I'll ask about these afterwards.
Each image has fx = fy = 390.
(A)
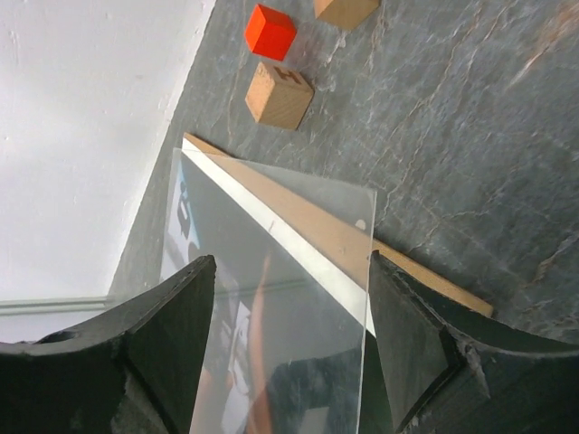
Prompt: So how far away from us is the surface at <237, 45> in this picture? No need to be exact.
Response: Around 14 inches.

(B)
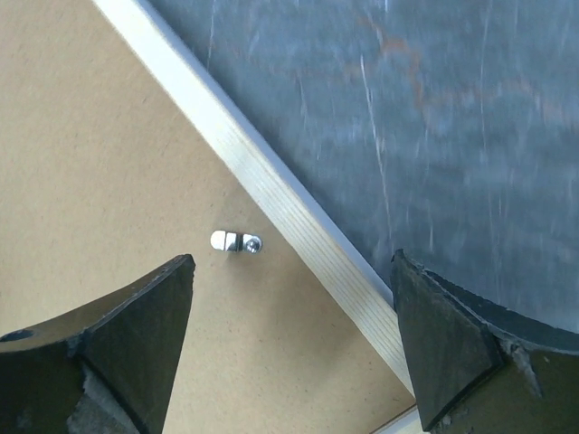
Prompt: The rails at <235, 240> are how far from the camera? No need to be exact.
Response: 7 inches or so.

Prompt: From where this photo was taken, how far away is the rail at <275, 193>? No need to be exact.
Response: Close to 6 inches.

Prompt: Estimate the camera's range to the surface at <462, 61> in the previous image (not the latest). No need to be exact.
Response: 6 inches.

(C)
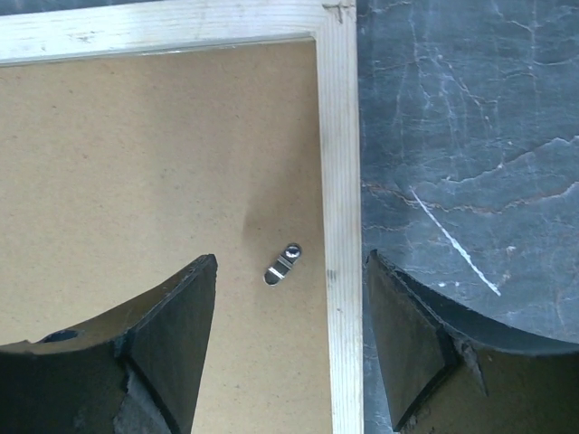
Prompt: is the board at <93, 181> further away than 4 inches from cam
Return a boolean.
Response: true

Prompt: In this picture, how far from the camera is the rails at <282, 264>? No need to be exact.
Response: 7 inches, roughly.

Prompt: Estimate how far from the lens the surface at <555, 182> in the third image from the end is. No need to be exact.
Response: I'd say 5 inches.

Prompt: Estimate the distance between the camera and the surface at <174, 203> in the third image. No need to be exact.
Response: 7 inches or so.

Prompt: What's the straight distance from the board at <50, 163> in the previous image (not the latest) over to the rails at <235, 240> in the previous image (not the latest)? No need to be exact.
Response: roughly 4 inches

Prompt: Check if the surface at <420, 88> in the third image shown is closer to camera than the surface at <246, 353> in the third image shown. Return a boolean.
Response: true

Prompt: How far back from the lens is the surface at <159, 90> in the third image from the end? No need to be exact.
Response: Somewhere near 21 inches.

